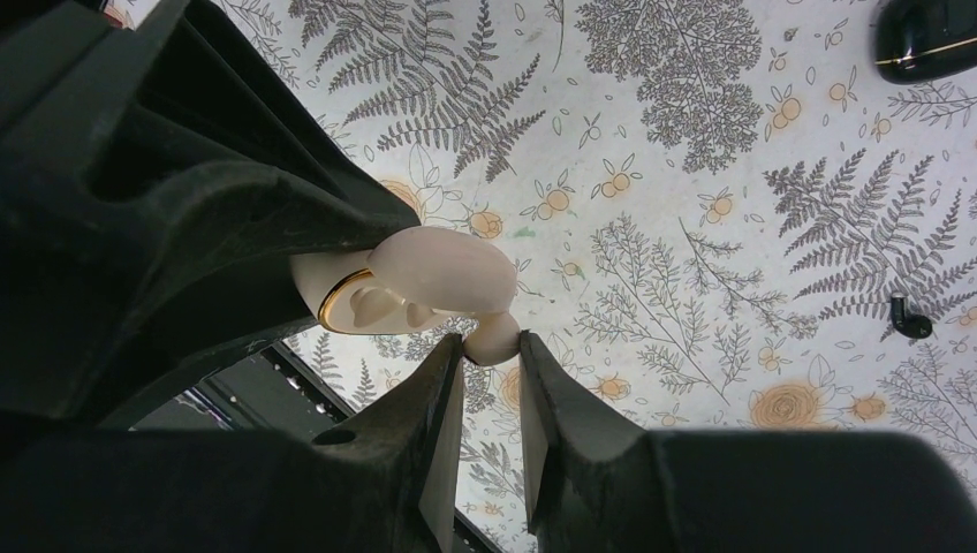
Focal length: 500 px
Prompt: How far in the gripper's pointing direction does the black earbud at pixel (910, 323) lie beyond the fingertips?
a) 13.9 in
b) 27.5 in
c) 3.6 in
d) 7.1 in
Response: c)

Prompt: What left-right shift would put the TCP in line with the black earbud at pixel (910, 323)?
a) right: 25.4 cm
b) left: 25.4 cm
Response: a)

